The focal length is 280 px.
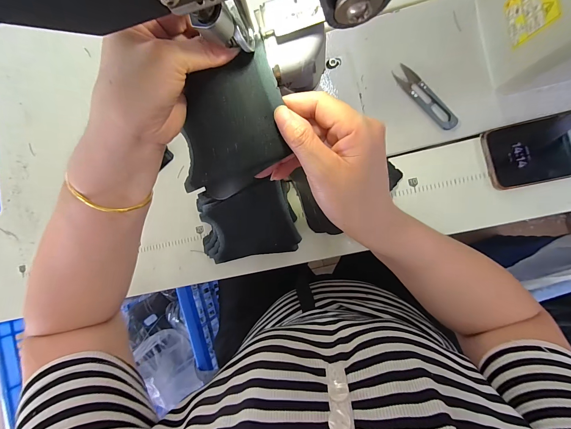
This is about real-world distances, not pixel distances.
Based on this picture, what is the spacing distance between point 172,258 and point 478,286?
1.219ft

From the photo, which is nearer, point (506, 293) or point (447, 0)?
point (506, 293)

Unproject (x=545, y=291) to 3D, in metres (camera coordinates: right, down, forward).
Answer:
(0.450, 0.133, 0.483)

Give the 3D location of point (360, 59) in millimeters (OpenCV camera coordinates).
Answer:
(98, -203, 362)

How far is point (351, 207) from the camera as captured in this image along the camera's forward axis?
198mm

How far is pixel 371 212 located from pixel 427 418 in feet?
0.46

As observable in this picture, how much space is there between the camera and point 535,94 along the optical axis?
33.8 centimetres

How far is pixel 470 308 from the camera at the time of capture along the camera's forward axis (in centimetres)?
26.6

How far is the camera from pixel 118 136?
17.6 cm

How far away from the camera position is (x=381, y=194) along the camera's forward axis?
202mm

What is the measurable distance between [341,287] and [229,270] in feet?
0.60

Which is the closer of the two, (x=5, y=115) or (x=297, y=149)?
(x=297, y=149)

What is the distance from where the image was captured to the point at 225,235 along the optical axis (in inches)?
14.82

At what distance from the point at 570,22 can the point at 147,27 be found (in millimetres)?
342

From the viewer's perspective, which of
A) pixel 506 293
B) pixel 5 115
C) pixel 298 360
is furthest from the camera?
pixel 5 115

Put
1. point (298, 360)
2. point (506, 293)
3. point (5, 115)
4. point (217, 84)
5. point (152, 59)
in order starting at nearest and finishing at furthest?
point (152, 59) < point (217, 84) < point (298, 360) < point (506, 293) < point (5, 115)

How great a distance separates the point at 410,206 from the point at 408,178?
0.04 metres

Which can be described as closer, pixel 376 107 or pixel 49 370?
pixel 49 370

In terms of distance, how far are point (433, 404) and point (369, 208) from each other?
5.36 inches

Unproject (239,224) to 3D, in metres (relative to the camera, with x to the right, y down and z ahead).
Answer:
(-0.062, 0.013, 0.375)

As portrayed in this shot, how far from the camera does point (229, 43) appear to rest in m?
0.18

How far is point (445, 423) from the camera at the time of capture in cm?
17.4

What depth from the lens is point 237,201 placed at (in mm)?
374
